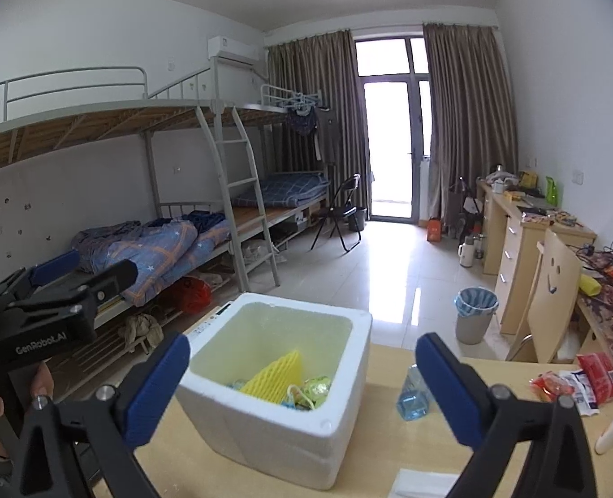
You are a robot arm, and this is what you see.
Question: Need depth of the surface at (x=411, y=255) from the camera. Answer in a sentence.
Answer: The camera is 2.60 m from the surface at (x=411, y=255).

Question: Farther one, the surface at (x=357, y=42) or the desk near (x=221, y=483)? Tell me briefly.
Answer: The surface at (x=357, y=42), by depth.

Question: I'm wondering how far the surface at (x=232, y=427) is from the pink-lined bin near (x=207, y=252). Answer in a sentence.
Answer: I can't answer that: there isn't a pink-lined bin in the photo.

Question: Tell me the distance from the viewpoint to the surface at (x=498, y=62). Tell me briefly.
Answer: Estimated at 2.09 m.

